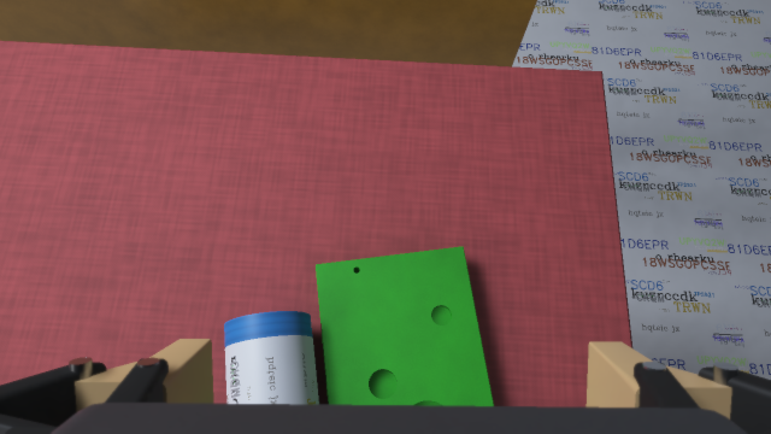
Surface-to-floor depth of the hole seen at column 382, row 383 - 0.7 centimeters
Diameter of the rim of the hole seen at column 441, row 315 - 1.4 centimeters
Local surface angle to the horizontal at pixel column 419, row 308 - 0 deg
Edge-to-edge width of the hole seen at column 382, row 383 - 1.8 centimeters
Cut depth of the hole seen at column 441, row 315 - 0.4 centimeters
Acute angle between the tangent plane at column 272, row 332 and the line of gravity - 76 deg
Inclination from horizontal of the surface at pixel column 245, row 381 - 25 deg
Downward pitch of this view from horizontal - 69 deg
